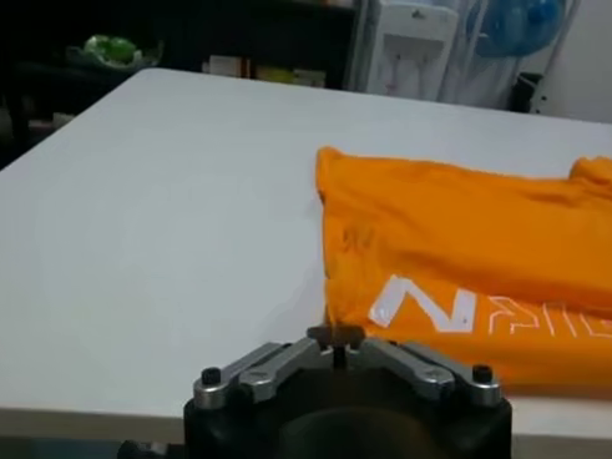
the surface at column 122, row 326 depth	23.3 centimetres
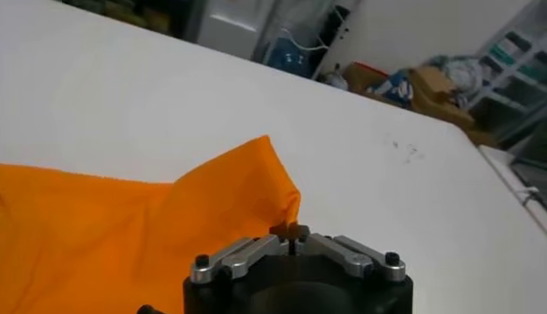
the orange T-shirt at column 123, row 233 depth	26.0 centimetres
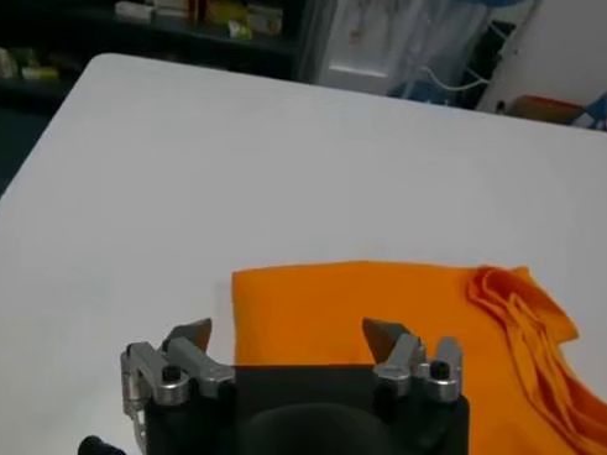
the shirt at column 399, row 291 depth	34.4 centimetres
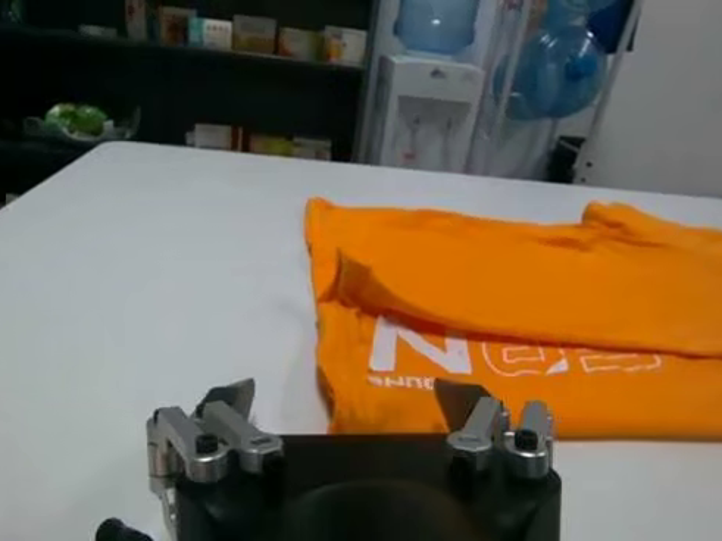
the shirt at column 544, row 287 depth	39.6 centimetres
